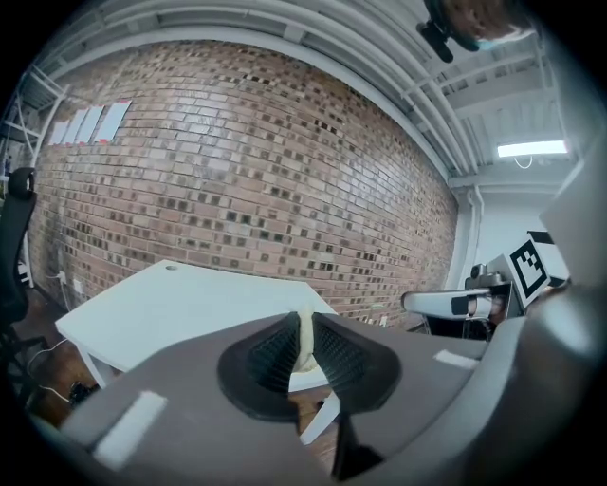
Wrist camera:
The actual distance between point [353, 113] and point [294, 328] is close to 1392 mm.
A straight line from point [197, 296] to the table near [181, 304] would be 71 mm long.
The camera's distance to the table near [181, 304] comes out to 338 mm.
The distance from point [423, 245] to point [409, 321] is 1005 mm.
